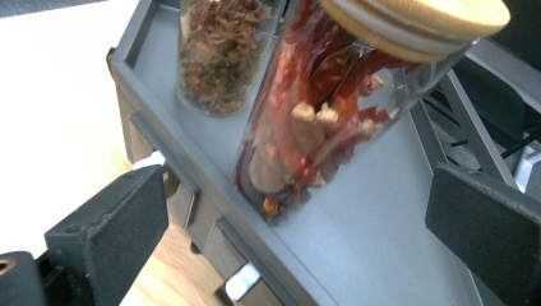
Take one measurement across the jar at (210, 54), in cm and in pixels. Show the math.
True span ≈ 6.1 cm
Edges: (178, 53), (263, 58)
Span in the image = √((263 − 178)² + (58 − 53)²) = 85 px
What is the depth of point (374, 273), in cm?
19.6
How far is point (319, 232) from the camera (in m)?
0.200
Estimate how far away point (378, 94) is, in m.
0.105
